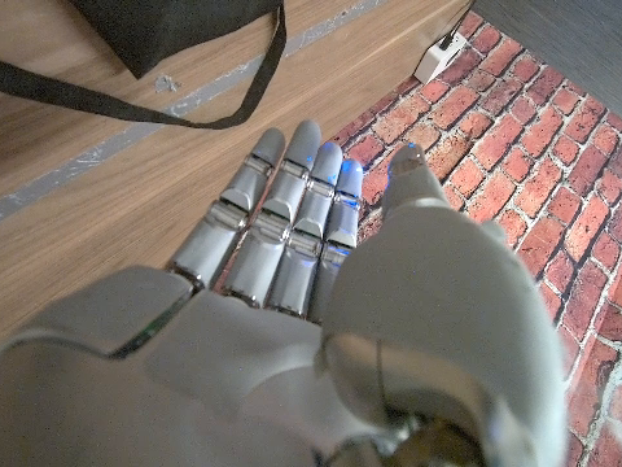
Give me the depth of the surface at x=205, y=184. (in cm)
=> 40.6 centimeters.
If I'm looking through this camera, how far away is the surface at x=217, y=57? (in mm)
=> 279 millimeters.
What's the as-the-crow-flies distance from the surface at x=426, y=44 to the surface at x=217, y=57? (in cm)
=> 63.2 centimeters.
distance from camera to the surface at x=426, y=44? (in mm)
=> 715 millimeters.
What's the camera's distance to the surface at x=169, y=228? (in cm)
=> 41.3 centimeters.
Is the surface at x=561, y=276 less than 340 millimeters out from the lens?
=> No.
